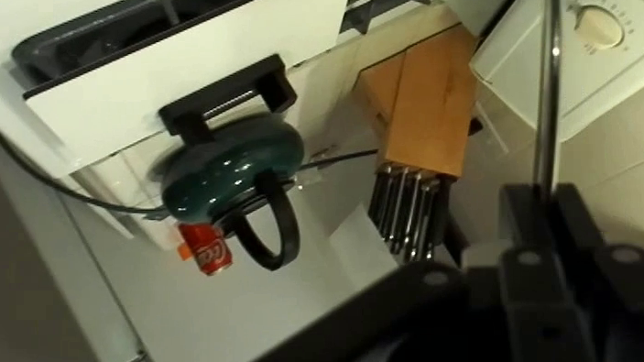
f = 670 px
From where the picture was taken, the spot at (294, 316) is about 1615 millimeters away.
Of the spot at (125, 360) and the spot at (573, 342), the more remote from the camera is the spot at (125, 360).
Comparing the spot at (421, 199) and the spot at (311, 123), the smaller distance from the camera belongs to the spot at (421, 199).
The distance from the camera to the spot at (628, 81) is 690 millimeters.
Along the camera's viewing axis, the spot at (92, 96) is 621 millimeters out.
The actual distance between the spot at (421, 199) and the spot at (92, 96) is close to 544 millimeters.
